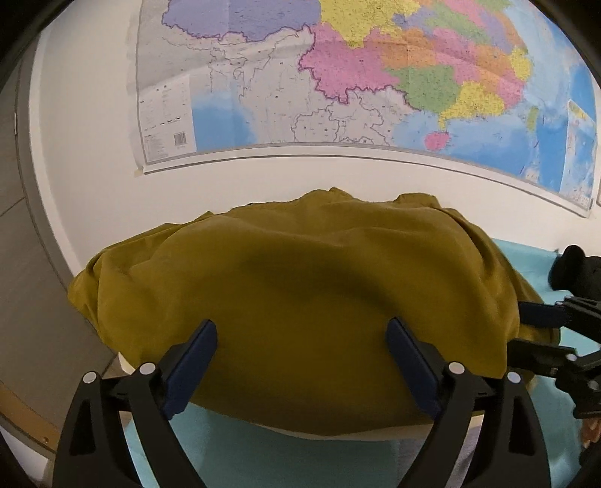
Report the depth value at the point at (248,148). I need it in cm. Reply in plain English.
The point at (248,148) sits 29.6cm from the camera.
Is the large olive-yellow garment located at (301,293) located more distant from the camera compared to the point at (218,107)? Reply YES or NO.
NO
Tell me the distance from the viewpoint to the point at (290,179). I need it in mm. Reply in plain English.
The camera sees the point at (290,179) at a depth of 314mm.
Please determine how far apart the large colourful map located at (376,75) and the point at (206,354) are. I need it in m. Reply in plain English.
As the crow flies, the large colourful map located at (376,75) to the point at (206,354) is 0.318m.
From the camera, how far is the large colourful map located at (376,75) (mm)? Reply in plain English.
The z-distance from the camera to the large colourful map located at (376,75) is 205mm.
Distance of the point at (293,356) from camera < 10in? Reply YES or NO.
YES
